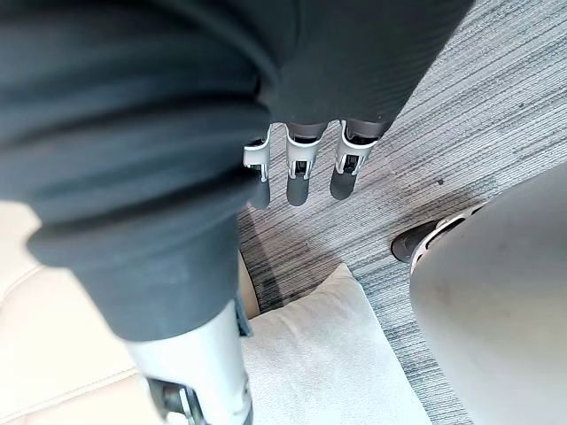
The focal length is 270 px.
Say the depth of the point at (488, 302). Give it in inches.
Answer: 4.9 inches
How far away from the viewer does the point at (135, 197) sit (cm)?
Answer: 5.4 centimetres
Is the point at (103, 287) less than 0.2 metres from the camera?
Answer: yes
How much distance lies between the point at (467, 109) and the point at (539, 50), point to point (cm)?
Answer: 14.1 centimetres
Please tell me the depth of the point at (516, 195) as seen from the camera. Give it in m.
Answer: 0.131 metres
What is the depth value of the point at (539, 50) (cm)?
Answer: 44.3 centimetres
